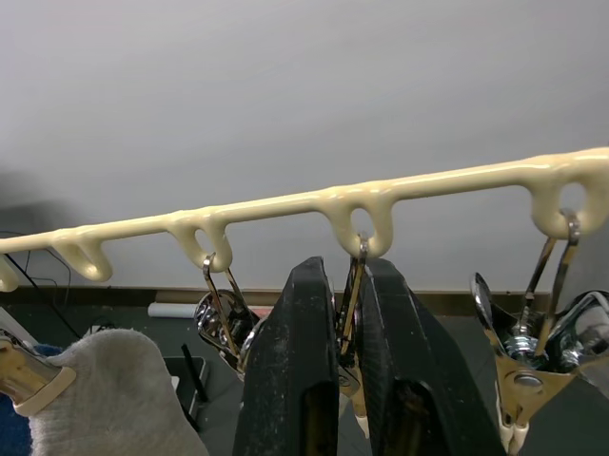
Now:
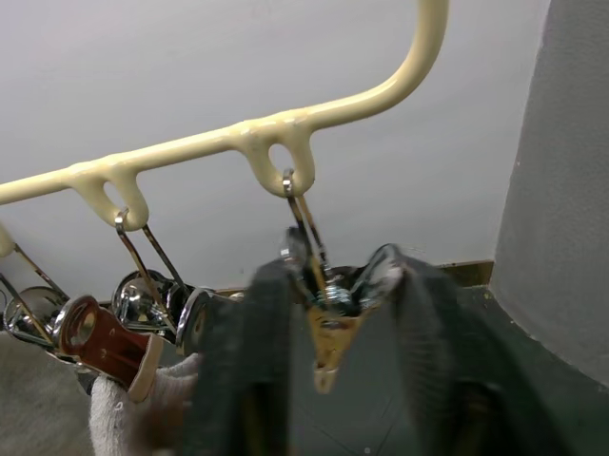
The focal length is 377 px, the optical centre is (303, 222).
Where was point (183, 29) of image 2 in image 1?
[261, 36]
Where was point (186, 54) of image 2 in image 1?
[261, 59]
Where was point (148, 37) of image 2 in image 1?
[228, 41]
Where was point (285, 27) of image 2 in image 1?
[361, 39]
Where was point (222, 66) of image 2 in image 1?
[294, 73]
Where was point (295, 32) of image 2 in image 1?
[370, 45]
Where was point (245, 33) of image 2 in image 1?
[321, 43]
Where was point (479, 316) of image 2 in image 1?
on the gripper
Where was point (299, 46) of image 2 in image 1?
[372, 58]
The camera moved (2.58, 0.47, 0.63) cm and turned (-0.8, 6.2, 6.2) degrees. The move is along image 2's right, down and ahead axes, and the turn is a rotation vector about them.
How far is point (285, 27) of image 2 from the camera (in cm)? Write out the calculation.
Match in image 1: (361, 39)
Lens distortion: small
Corrected for the turn = (361, 39) rotated by (0.8, -6.2, -6.2) degrees = (300, 31)
Disparity in x = 300 − 285 = 15 px
Pixels from centre = 300 − 303 = -3 px
Depth = (focal length × move right − pixels from centre × move ahead) ÷ disparity = (377 × 2.58 − (-3) × 0.63) ÷ 15 = (972.66 − (-1.89)) ÷ 15 = 974.55 ÷ 15 = 65.0 cm
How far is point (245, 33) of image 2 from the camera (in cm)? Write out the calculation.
Match in image 1: (321, 43)
Lens distortion: small
Corrected for the turn = (321, 43) rotated by (0.8, -6.2, -6.2) degrees = (260, 37)
Disparity in x = 260 − 245 = 15 px
Pixels from centre = 260 − 303 = -43 px
Depth = (focal length × move right − pixels from centre × move ahead) ÷ disparity = (377 × 2.58 − (-43) × 0.63) ÷ 15 = (972.66 − (-27.09)) ÷ 15 = 999.75 ÷ 15 = 66.7 cm
